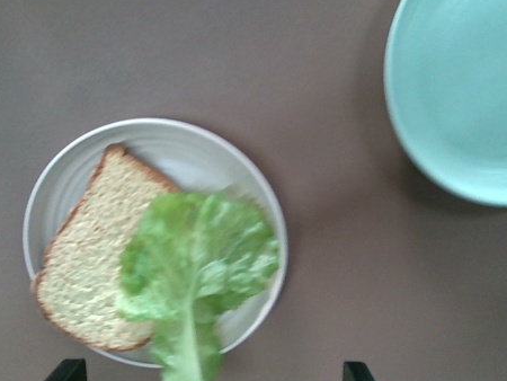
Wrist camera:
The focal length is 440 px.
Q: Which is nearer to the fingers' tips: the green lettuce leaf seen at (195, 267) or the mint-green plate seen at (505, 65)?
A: green lettuce leaf
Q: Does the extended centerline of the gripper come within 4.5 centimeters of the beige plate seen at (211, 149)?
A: Nope
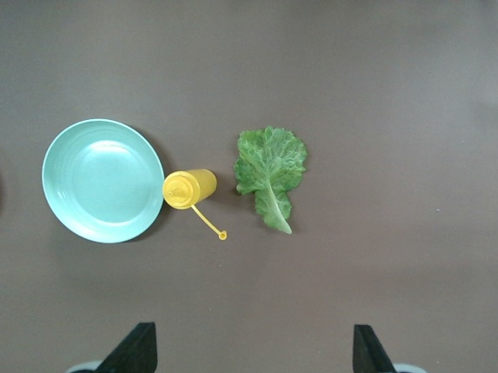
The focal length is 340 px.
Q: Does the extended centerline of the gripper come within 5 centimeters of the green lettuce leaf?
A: Nope
